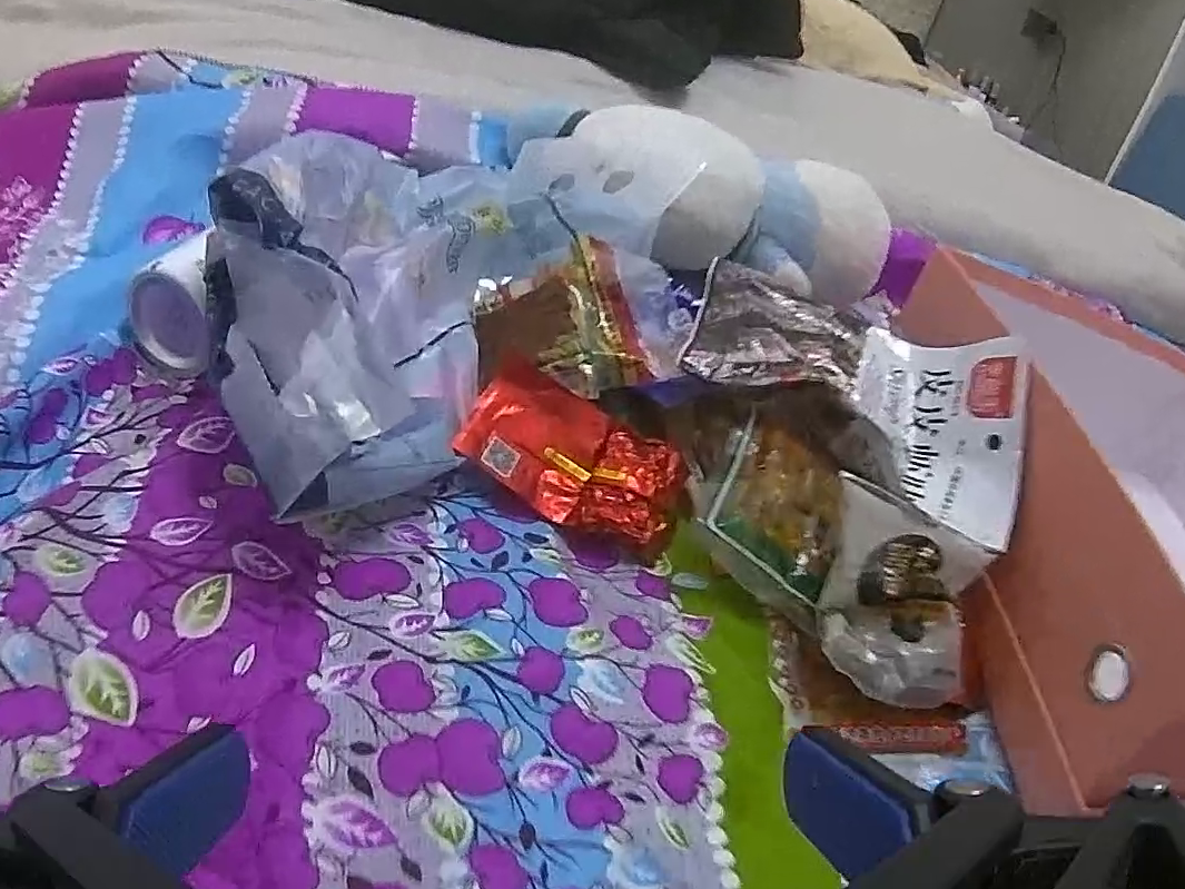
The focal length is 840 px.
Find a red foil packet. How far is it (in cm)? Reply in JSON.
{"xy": [522, 448], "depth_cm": 36.3}
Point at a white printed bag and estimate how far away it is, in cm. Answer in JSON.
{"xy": [956, 432], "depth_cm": 36.8}
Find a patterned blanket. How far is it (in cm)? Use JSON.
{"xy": [77, 532], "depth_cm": 27.8}
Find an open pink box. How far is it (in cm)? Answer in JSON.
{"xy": [1078, 621], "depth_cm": 29.6}
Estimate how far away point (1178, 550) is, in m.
0.501
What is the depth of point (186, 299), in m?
0.343
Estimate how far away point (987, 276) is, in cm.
43.2
